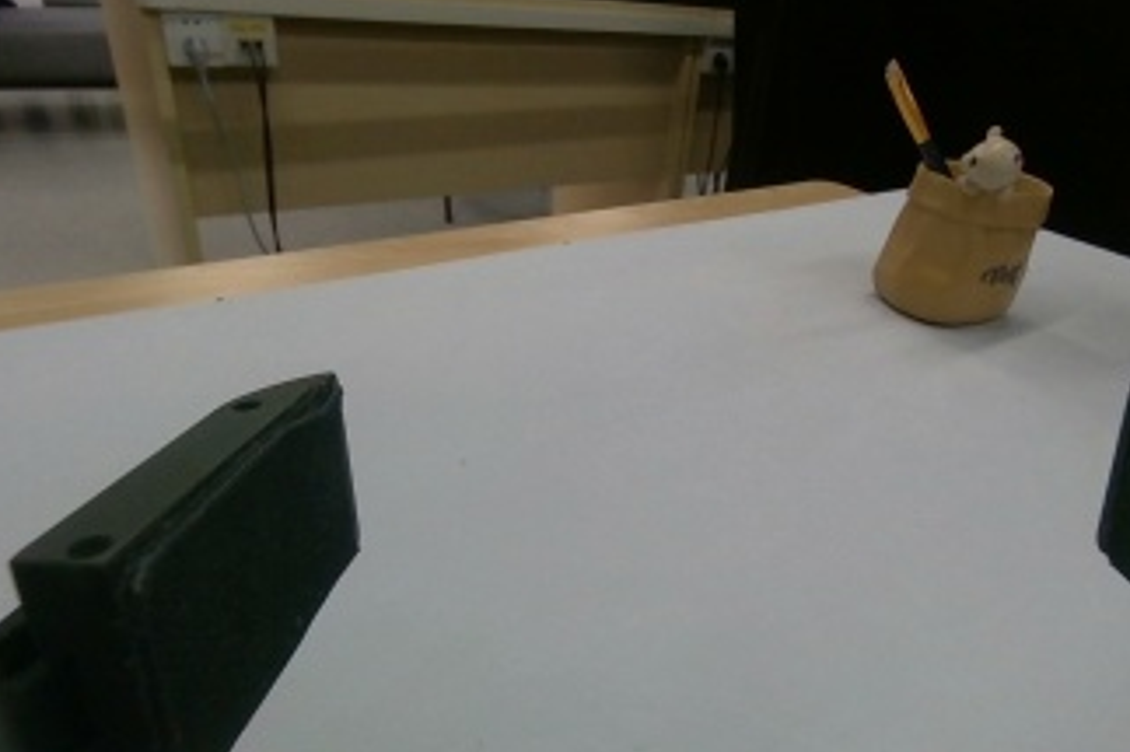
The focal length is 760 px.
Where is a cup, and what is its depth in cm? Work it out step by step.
Position in the image: (953, 260)
Opposite edges: (896, 219), (1027, 267)
Size in the image = √((1027 − 896)² + (267 − 219)²) = 140 px
True size ≈ 7.7 cm
Depth = focal length × true size / size in the image = 760 × 7.7 / 140 = 41.8 cm
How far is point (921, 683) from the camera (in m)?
0.208
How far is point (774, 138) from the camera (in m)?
1.581
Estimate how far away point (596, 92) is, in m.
1.806
